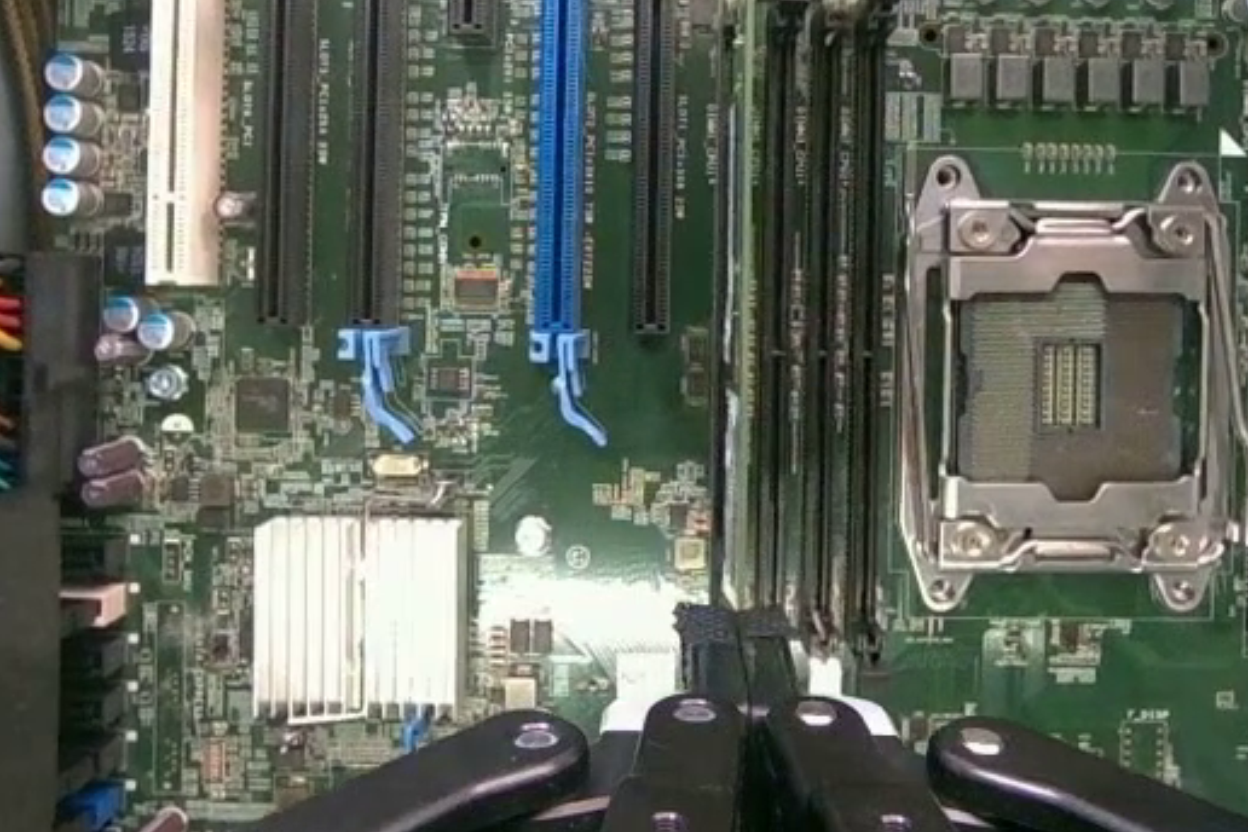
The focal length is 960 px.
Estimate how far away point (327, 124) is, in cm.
21.5
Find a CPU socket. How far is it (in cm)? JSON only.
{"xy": [1072, 422], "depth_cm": 21.6}
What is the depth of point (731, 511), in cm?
21.5
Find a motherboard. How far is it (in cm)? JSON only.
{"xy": [838, 172], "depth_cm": 21.6}
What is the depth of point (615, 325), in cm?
21.7
